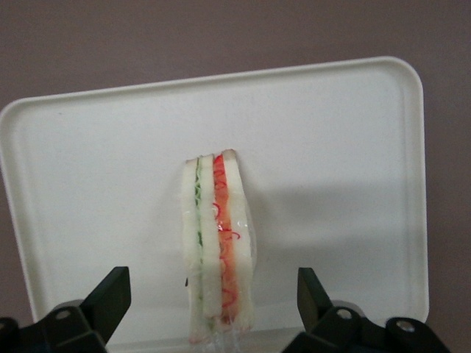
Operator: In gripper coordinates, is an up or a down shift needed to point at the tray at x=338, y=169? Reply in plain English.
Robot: For pointing at the tray at x=338, y=169, the required vertical shift in the end effector's frame is up.
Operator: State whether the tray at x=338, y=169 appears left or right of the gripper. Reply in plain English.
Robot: To grasp the tray at x=338, y=169, the jaws have to slide right.
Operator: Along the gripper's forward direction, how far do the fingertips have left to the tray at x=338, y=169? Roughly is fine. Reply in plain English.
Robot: The fingertips would draw even with the tray at x=338, y=169 after a forward move of 0.11m.
